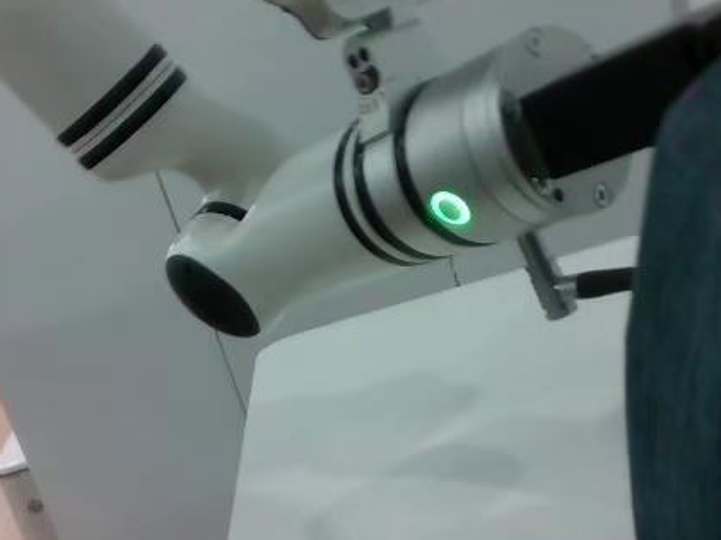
### Determine whether the spot at pixel (332, 407) is positioned farther from the camera than the spot at pixel (70, 229). Reply YES or NO.
NO

### which is deeper the spot at pixel (385, 436) or the spot at pixel (4, 204)
Tell me briefly.
The spot at pixel (4, 204), I'd say.

### Which is closer: the spot at pixel (404, 489), the spot at pixel (214, 395)? Answer in a sentence.
The spot at pixel (404, 489) is in front.

### Need depth of the spot at pixel (431, 342) from the camera. (Unit: metres) Tell me briefly.
0.643 meters, roughly.

### I want to know how far the spot at pixel (404, 489) is from the spot at pixel (431, 342). (Unit: metres) Tell me briefly.
Just about 0.174 meters.

